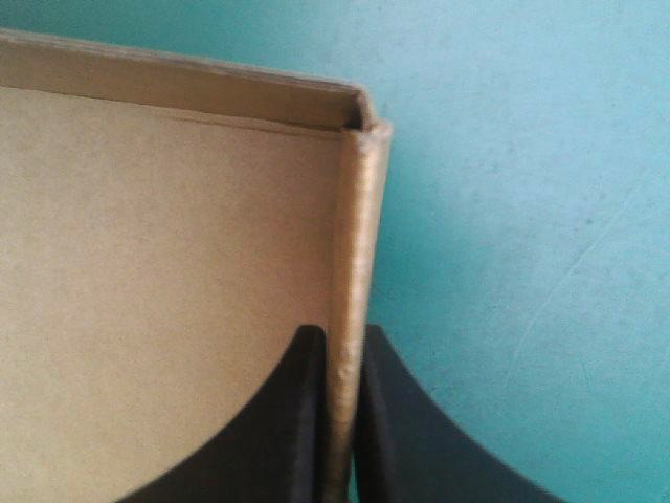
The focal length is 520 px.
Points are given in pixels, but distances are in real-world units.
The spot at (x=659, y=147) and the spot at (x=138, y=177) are 0.17 m apart.
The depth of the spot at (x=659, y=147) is 0.17 m.
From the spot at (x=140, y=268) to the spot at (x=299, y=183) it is 0.06 m.
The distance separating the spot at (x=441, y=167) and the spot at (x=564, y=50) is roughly 0.05 m.
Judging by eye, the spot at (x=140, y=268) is 0.17 m from the camera.
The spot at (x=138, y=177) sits 0.17 m from the camera.
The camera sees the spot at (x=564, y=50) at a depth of 0.17 m.
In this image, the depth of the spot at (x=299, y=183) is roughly 0.17 m.
